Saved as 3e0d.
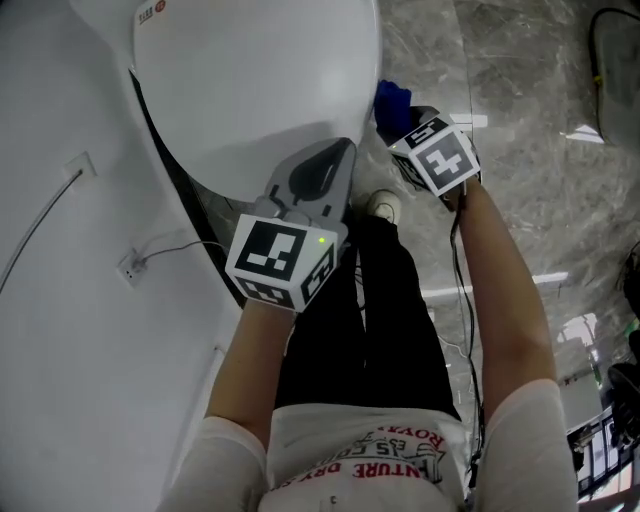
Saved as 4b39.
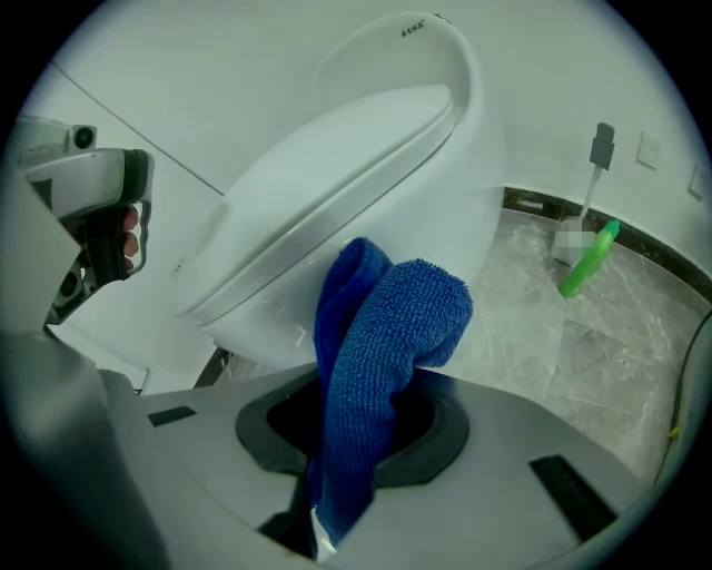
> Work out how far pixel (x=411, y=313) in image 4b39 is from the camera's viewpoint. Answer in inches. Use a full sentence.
The depth at pixel (x=411, y=313) in image 4b39 is 2.6 inches.
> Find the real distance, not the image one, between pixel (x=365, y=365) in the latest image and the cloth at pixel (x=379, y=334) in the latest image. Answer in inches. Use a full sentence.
The distance from pixel (x=365, y=365) in the latest image to the cloth at pixel (x=379, y=334) in the latest image is 0.5 inches.
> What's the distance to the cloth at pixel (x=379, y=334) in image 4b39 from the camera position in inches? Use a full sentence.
From the lens, the cloth at pixel (x=379, y=334) in image 4b39 is about 2.6 inches away.
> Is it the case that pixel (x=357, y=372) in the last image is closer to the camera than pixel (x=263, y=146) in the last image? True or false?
true
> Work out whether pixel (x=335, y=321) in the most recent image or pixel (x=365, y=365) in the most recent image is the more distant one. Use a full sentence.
Checking pixel (x=335, y=321) in the most recent image against pixel (x=365, y=365) in the most recent image, the farther from the camera turns out to be pixel (x=335, y=321) in the most recent image.
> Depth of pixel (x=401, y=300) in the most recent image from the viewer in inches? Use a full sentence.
The distance from the camera to pixel (x=401, y=300) in the most recent image is 2.7 inches.
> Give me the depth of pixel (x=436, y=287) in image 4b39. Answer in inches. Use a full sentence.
Pixel (x=436, y=287) in image 4b39 lies at roughly 2.8 inches from the camera.
